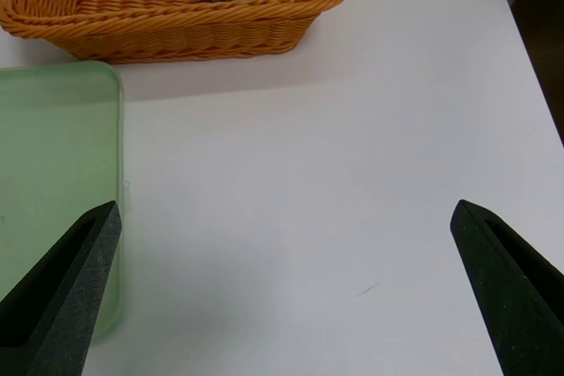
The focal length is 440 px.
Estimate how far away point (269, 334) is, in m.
0.343
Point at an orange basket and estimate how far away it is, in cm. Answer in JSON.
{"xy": [114, 25], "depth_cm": 34.4}
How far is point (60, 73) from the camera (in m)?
0.429
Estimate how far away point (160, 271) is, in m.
0.363
